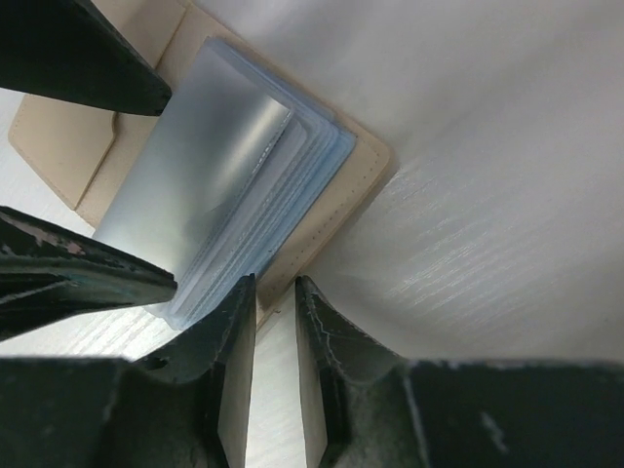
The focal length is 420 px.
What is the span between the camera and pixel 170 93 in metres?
0.161

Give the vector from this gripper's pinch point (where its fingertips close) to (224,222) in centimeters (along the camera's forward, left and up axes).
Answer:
(0.0, 1.8, 2.1)

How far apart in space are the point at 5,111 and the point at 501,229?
0.244 m

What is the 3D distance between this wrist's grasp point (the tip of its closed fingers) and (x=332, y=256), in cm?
2.3

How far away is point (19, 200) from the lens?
0.688 ft

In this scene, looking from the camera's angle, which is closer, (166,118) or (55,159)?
(166,118)

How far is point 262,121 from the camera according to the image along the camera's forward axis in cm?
14.4

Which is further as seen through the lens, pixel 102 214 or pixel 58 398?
pixel 102 214

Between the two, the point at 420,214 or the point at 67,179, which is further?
the point at 67,179

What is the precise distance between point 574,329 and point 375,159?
7.6 centimetres

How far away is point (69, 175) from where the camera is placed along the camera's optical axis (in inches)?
7.40

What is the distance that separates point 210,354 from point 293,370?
8.4cm

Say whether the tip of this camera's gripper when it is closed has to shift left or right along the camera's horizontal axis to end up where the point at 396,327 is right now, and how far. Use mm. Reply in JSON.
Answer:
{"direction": "right", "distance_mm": 41}

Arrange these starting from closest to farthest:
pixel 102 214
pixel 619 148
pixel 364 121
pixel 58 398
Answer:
pixel 58 398, pixel 619 148, pixel 364 121, pixel 102 214

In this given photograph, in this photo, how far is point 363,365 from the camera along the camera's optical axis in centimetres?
7.4

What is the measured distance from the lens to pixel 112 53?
138mm

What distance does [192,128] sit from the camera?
15.4cm

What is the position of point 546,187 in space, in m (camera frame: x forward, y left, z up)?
(0.126, -0.067, 0.013)

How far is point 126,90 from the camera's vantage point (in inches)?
6.00

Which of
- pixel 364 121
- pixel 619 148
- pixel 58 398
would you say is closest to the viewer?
pixel 58 398

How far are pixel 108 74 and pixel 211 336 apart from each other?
110 millimetres

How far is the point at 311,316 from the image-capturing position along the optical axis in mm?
103

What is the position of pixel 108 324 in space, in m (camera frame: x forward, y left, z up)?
(0.189, 0.095, -0.042)

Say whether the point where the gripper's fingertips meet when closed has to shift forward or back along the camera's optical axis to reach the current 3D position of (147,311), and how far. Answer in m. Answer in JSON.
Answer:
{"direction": "forward", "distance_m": 0.021}

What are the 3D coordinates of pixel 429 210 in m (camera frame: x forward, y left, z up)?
(0.137, -0.037, 0.008)

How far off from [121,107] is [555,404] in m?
0.168
